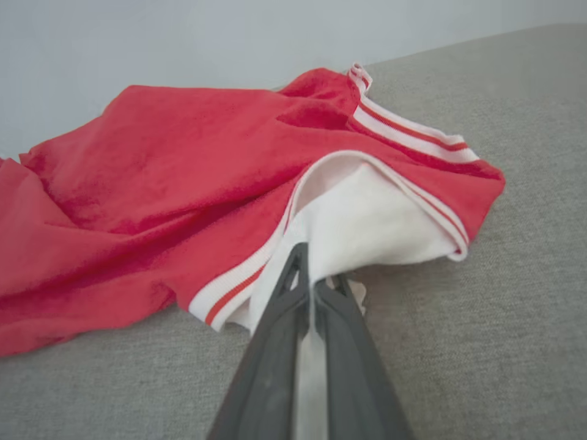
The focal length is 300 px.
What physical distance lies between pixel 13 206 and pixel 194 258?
0.529 feet

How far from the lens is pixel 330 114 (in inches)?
8.24

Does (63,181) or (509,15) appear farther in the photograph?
(509,15)

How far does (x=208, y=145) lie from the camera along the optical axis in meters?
0.219

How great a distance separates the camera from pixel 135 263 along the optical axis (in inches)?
7.02

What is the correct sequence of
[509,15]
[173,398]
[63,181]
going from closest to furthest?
[173,398], [63,181], [509,15]

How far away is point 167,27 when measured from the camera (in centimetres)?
50.6

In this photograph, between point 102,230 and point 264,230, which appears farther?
point 102,230

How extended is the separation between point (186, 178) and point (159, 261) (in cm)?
5.6

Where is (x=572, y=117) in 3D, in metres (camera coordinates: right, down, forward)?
(0.180, -0.068, 0.179)

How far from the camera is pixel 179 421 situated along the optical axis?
12.5 centimetres

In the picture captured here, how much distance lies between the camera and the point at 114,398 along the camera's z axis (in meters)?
0.140

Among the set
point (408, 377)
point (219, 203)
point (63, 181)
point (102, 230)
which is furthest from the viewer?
point (63, 181)

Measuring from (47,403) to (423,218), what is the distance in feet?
0.650

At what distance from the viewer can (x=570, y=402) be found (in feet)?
0.291

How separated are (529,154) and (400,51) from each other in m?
0.419

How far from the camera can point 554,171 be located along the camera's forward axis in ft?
0.498

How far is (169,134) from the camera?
0.238 metres

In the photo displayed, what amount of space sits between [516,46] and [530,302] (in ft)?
0.940

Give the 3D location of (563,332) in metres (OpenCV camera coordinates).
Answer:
(0.105, 0.044, 0.103)

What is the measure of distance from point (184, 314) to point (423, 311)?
0.119m

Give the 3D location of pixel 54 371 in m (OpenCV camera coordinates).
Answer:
(-0.124, 0.078, 0.158)

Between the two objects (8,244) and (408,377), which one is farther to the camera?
(8,244)
